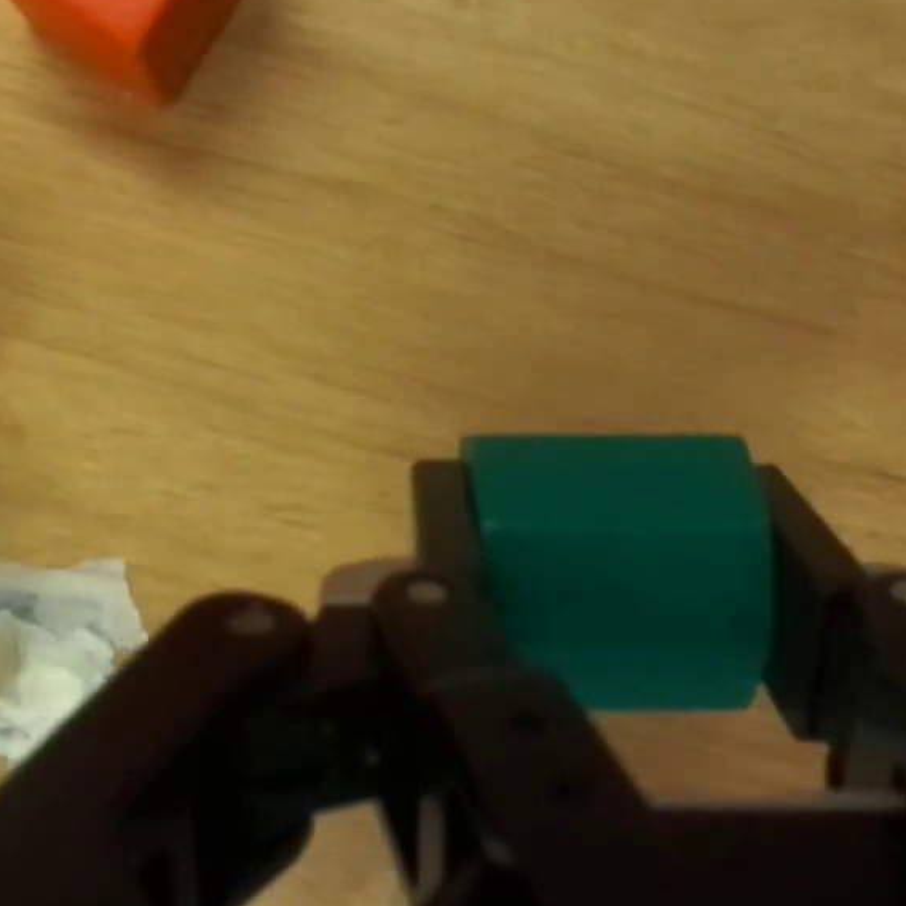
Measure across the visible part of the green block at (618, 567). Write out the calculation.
Actual span ≈ 3.7 cm
Edge pixels: (618, 436), (618, 712)
Apparent span = 712 - 436 = 276 px
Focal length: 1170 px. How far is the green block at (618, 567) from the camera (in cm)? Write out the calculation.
Depth = focal length * actual span / apparent span = 1170 * 3.7 / 276 = 15.7 cm
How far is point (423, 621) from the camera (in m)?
0.121
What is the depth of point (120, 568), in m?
0.191
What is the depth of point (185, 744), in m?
0.100
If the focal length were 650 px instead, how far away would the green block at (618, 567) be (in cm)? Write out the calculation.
Depth = focal length * actual span / apparent span = 650 * 3.7 / 276 = 8.7 cm
